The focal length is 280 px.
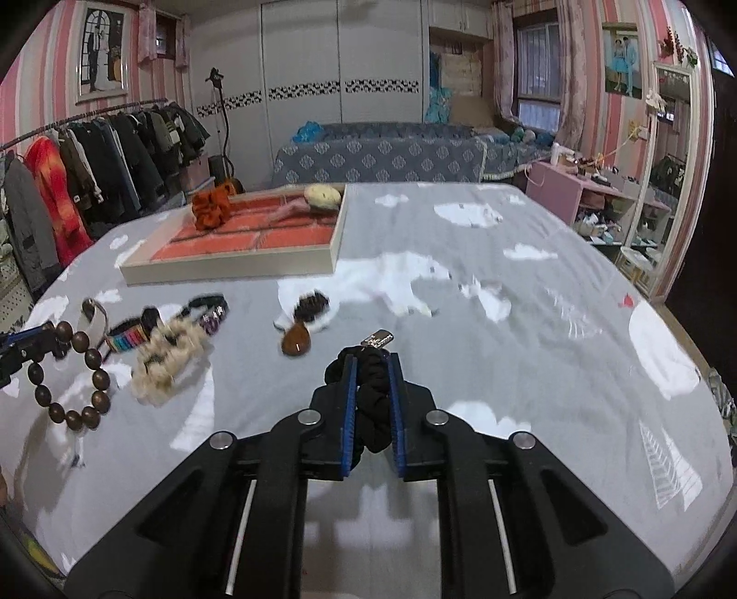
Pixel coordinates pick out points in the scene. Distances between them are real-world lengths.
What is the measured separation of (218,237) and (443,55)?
12.833ft

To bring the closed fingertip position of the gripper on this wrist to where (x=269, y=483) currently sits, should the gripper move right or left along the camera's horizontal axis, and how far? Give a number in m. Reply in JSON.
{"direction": "left", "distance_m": 0.023}

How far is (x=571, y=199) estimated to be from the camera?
4.294 feet

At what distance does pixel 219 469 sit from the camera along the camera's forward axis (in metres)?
0.054

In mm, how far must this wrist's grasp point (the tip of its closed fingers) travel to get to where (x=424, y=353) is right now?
96

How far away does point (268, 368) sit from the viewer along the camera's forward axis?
0.210m

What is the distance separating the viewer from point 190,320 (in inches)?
8.63

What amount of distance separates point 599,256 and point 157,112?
9.199 feet

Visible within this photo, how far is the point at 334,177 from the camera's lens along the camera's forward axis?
1.584 metres

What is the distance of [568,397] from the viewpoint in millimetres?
165

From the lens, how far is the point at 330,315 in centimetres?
25.7

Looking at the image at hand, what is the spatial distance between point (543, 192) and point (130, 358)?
2.067m

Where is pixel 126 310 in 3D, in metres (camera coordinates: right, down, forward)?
(-0.319, 0.023, 0.275)

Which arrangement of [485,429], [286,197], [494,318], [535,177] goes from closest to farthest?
[485,429] < [494,318] < [286,197] < [535,177]

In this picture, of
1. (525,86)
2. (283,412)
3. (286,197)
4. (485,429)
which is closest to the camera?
(485,429)

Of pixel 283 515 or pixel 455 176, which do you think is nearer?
pixel 283 515

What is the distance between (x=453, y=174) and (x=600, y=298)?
160.7cm

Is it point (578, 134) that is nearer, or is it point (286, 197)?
point (286, 197)

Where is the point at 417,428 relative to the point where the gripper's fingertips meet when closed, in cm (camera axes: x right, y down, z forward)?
(1.3, 0.2, -5.5)

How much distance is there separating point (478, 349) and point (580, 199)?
1.799 meters

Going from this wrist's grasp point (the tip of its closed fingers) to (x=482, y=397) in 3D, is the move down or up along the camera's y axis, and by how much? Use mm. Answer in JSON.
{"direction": "down", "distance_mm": 36}

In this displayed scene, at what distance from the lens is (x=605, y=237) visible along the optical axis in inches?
58.42

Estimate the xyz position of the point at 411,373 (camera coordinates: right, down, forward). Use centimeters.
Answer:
(3.2, 5.8, 20.0)

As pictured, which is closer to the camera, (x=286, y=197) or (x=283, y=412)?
(x=283, y=412)

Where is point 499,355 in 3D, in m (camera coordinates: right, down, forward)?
(0.104, 0.049, 0.206)

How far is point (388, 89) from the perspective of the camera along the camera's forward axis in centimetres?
286.7

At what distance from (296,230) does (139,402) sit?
31.6 centimetres
